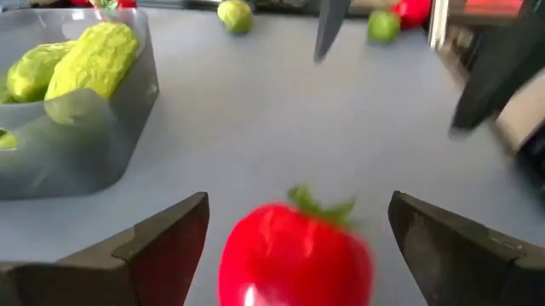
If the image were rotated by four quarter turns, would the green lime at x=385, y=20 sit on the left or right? right
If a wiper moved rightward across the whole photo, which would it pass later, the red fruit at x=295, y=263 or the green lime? the green lime
